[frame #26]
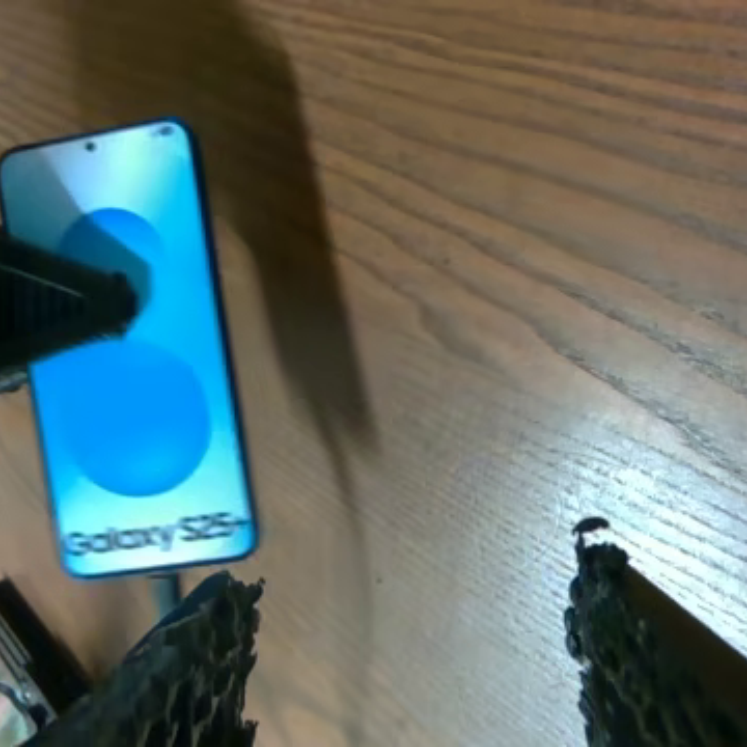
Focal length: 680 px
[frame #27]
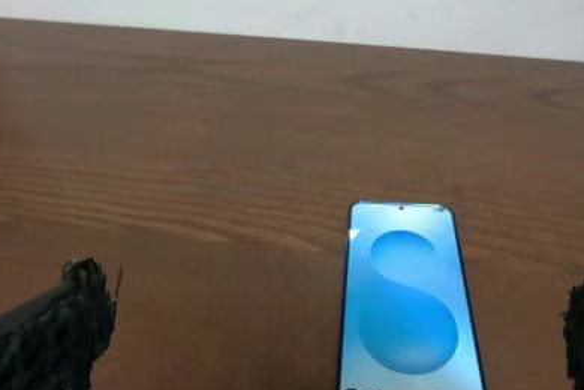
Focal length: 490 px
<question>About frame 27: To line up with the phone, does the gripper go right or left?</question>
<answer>right</answer>
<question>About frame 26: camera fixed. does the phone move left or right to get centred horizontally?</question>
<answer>right</answer>
